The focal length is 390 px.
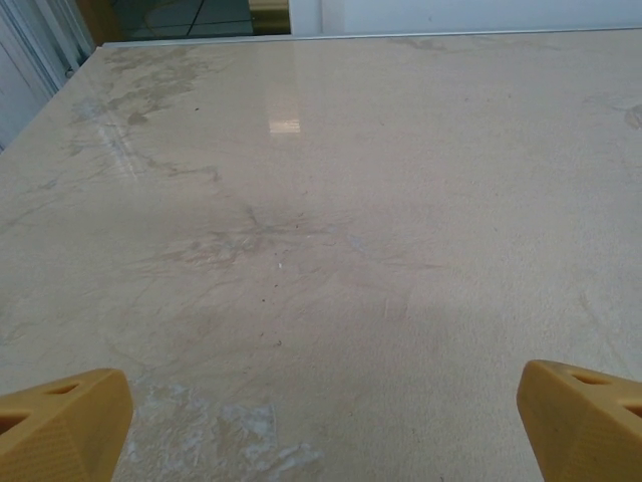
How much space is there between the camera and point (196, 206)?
239mm

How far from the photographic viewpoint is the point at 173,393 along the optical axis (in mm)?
165

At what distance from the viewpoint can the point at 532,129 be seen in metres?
0.269

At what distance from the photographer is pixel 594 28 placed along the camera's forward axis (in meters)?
0.442

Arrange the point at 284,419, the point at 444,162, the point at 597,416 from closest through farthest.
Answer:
the point at 597,416
the point at 284,419
the point at 444,162

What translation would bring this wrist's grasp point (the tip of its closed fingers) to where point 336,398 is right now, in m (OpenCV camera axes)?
(0.007, 0.031, 0.066)

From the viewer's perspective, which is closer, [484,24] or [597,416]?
[597,416]

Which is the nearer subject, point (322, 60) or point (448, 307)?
point (448, 307)

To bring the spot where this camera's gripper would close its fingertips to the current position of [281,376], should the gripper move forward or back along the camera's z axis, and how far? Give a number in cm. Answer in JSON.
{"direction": "forward", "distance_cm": 7.4}

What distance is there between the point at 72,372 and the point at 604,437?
19.4 cm

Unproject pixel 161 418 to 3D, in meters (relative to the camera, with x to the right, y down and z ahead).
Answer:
(-0.064, 0.073, 0.159)

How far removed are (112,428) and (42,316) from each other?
13.9 centimetres

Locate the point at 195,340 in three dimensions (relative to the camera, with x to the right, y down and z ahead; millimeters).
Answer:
(-56, 47, 180)

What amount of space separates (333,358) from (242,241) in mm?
85

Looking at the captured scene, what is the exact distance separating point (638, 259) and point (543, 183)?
0.064 metres

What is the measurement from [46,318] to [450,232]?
21.3 centimetres

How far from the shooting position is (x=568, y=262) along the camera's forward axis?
0.644 feet

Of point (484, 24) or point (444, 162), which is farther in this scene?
point (484, 24)

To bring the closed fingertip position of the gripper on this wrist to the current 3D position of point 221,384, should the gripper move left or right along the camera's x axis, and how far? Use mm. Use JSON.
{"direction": "left", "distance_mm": 42}

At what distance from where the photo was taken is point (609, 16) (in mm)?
435

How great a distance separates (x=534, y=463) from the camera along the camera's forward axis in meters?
0.141

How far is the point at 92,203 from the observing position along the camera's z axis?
246mm

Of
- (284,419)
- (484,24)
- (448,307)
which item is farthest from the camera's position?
(484,24)

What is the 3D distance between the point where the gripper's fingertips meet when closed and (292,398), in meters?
0.075

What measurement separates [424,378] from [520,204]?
12.2cm

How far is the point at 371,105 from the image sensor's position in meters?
0.299

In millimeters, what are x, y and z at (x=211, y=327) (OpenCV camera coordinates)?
(-50, 42, 184)
